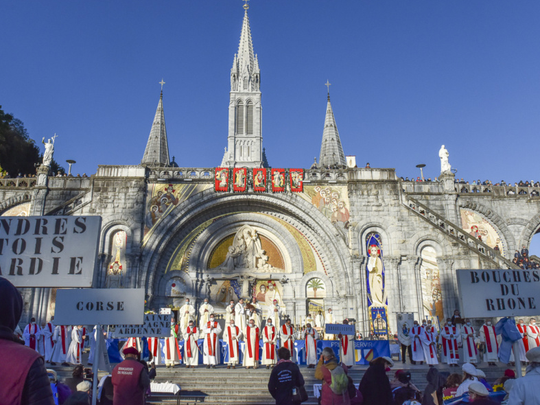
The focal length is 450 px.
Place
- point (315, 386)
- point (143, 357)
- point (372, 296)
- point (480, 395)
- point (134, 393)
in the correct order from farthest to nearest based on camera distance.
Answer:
point (372, 296) > point (143, 357) > point (315, 386) > point (134, 393) > point (480, 395)

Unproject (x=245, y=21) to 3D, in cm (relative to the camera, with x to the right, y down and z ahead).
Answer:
(-309, -2323, 5780)

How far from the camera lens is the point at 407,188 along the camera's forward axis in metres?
24.8

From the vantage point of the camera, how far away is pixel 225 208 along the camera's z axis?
2377 cm

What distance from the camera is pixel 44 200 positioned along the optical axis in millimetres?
22865

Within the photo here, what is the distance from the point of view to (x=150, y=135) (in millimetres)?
43288

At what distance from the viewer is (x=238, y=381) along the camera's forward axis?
13.5m

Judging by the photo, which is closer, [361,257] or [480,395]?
[480,395]

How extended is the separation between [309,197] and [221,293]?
659cm

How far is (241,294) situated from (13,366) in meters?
21.2

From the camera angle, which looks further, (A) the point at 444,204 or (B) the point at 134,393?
(A) the point at 444,204

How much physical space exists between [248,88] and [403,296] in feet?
129

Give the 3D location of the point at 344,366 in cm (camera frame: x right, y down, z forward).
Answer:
(140, 313, 881)

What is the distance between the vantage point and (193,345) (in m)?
15.3

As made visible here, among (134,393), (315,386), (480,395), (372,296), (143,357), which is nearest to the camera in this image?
(480,395)

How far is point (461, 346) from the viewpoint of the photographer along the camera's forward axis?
16.1 meters

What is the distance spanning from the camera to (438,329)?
814 inches

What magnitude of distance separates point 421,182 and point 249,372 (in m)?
15.4

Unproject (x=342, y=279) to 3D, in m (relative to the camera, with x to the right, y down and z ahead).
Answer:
(3.51, 3.70, 22.32)

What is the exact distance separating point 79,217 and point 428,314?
1861 centimetres

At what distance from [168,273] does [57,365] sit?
800 centimetres

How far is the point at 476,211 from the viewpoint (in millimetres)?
24520

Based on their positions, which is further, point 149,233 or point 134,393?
point 149,233
